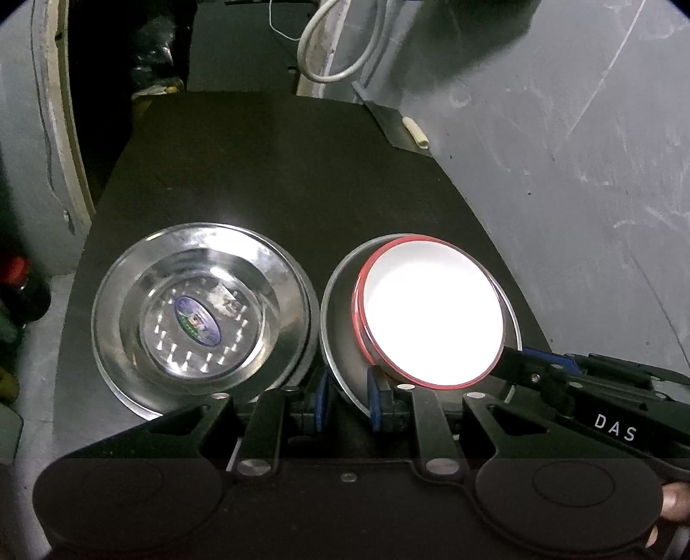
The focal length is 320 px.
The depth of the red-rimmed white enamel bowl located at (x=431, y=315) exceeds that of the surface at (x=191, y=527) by 12.9 cm.
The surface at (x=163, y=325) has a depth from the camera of 21.1 cm.
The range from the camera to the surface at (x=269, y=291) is 24.2 cm.
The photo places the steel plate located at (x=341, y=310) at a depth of 16.5 cm.
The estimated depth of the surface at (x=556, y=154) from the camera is 29.3 cm.
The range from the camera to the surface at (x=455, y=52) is 40.6 cm.
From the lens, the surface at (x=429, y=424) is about 7.7 cm away.
